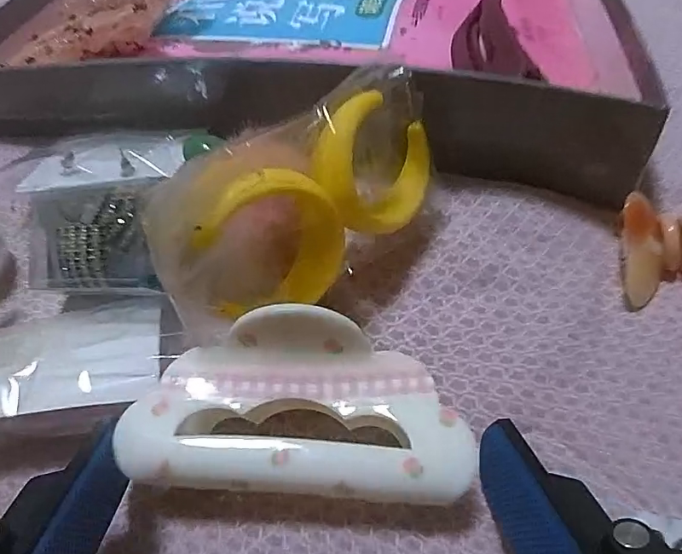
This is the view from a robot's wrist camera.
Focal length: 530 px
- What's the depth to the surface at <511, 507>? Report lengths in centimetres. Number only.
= 9.3
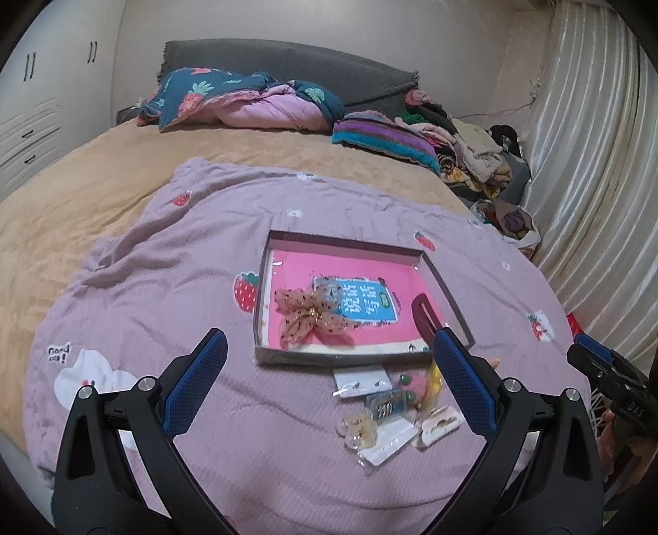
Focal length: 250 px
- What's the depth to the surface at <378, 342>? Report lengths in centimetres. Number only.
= 32.9
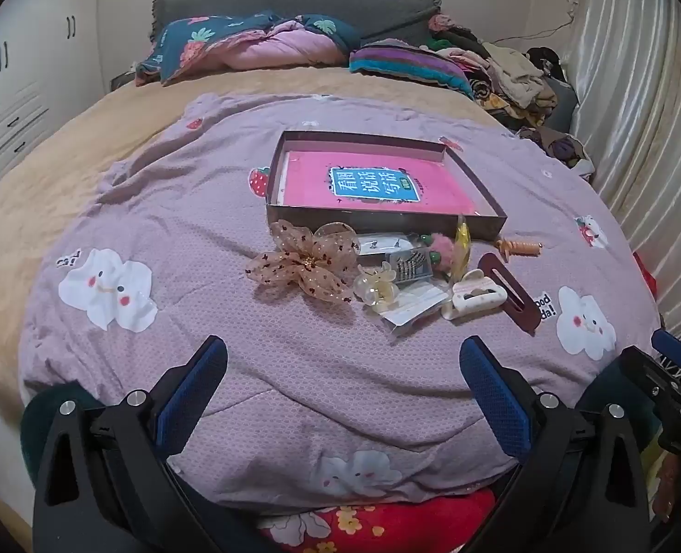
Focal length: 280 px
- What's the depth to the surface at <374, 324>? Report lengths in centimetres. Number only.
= 25.2
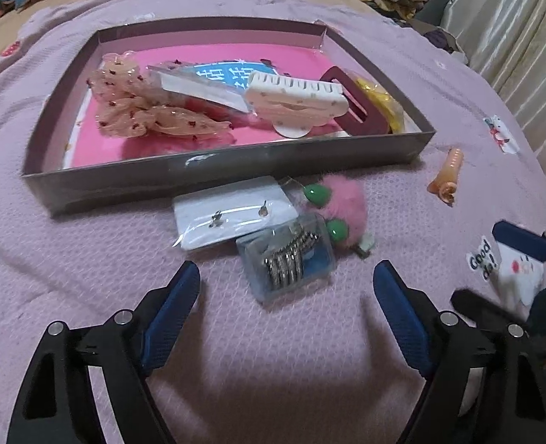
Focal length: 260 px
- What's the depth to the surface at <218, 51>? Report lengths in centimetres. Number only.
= 24.8
